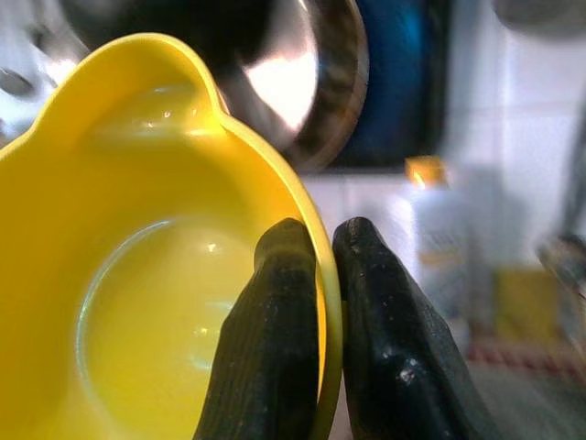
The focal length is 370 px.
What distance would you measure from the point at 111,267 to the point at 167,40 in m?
0.096

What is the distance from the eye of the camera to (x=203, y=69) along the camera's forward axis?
97 mm

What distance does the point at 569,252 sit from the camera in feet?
1.295

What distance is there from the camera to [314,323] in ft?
0.201

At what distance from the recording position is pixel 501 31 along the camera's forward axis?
415 mm

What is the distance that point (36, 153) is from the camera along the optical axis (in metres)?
0.128

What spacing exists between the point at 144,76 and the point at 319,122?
33.7 centimetres

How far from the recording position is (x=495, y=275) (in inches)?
17.86

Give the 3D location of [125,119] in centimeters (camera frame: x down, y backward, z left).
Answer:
(-3.5, -13.2, 6.0)

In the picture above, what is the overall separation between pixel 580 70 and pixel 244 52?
0.380 m

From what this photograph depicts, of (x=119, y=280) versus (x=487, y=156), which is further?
(x=487, y=156)

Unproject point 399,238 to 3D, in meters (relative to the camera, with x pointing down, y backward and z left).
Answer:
(0.027, -0.431, -0.125)

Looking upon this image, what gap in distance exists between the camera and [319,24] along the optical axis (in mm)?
399

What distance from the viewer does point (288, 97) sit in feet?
1.428

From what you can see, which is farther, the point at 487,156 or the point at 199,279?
the point at 487,156

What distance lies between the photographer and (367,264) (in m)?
0.071

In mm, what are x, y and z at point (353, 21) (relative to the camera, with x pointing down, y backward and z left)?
(-213, -402, -67)

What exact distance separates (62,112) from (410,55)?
0.383 m

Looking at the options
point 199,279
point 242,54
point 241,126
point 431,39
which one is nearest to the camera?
point 241,126

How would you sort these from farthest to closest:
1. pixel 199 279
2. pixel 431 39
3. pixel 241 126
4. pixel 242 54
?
pixel 242 54
pixel 431 39
pixel 199 279
pixel 241 126

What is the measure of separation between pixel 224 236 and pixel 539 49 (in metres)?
0.446

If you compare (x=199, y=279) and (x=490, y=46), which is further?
(x=490, y=46)
